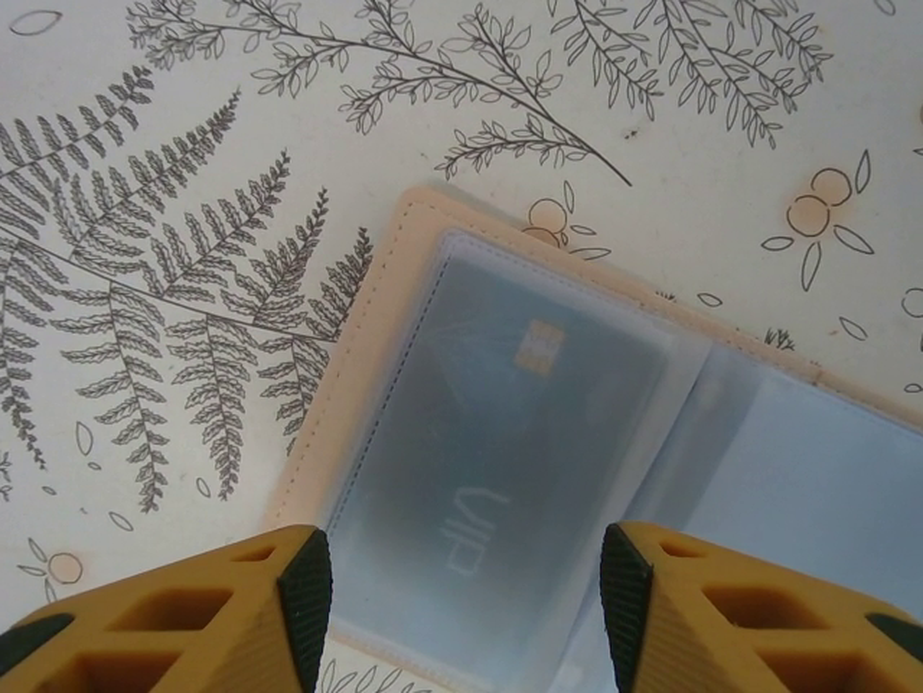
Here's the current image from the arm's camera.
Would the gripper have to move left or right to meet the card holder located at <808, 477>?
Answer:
Right
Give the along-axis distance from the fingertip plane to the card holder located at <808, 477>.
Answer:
1.1 inches
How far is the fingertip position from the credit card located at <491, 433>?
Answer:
1.5 inches
